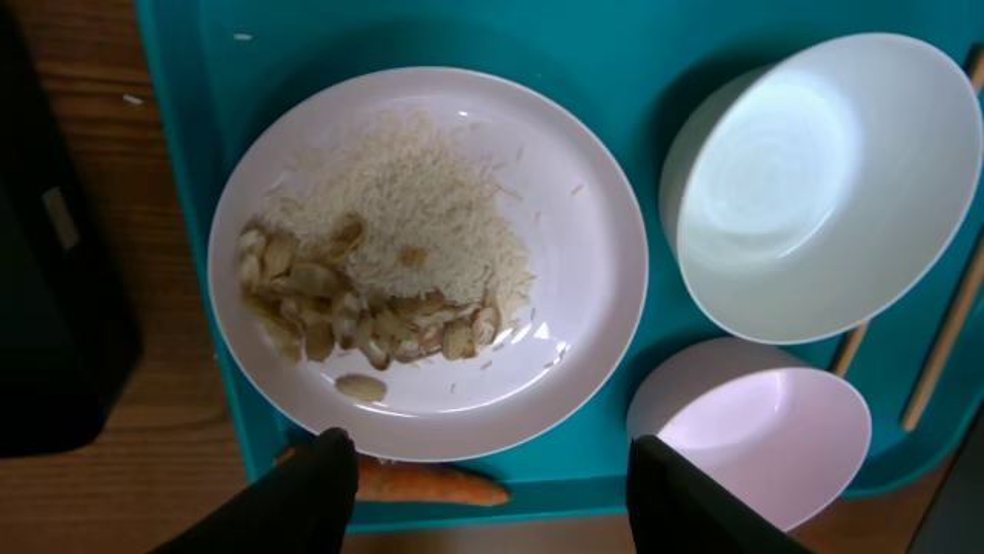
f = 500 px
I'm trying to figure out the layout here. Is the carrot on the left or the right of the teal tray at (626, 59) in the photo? left
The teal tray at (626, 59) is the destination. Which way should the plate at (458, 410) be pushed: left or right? right
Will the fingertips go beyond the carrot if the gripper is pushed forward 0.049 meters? no
